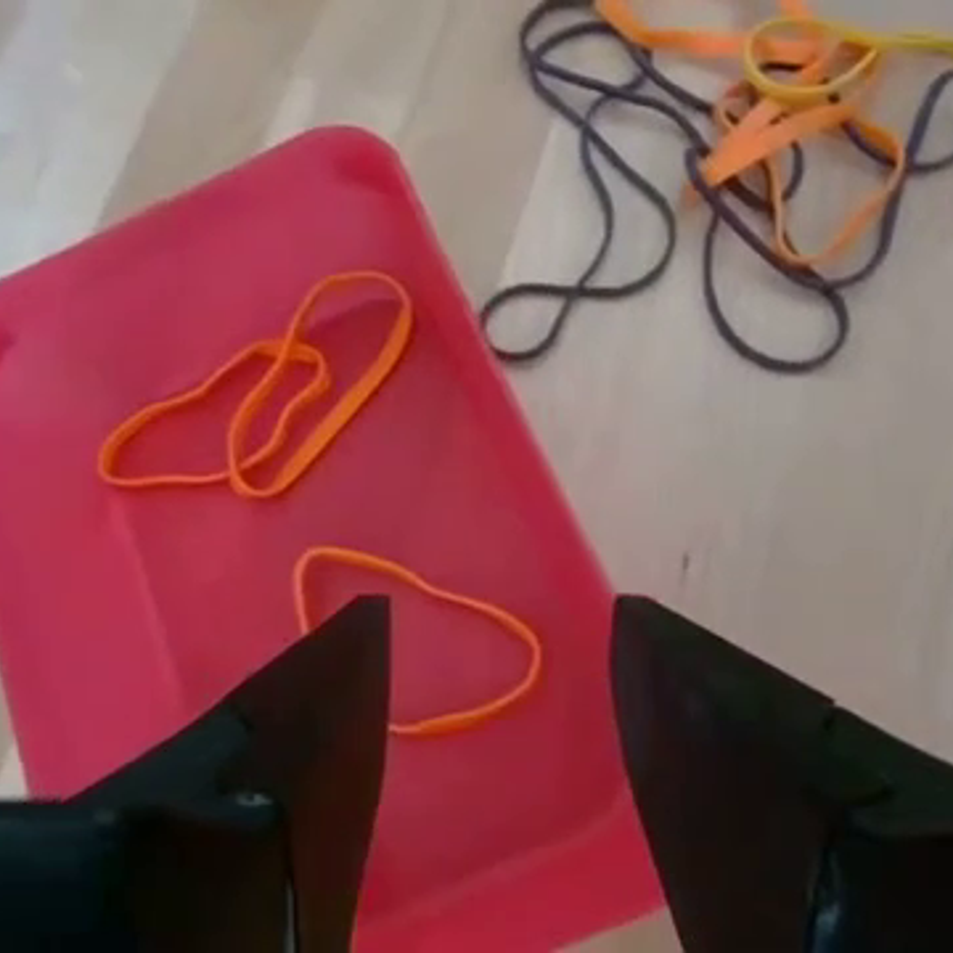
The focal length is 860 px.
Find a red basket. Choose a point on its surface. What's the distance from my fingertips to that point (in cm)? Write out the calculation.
Where the fingertips would meet: at (507, 636), depth ≈ 11.0 cm
Red basket: at (239, 533), depth ≈ 25.0 cm
Ahead = object depth - fingertip depth = 25.0 - 11.0 = 14.0 cm
Right of the fingertips ≈ -6.5 cm
Down from the fingertips ≈ -0.5 cm
Total distance = sqrt(ahead^2 + right^2 + down^2) = sqrt(14.0^2 + (-6.5)^2 + (-0.5)^2) = 15.4 cm
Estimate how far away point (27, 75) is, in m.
0.316
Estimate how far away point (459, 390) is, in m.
0.251
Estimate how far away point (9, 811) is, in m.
0.035
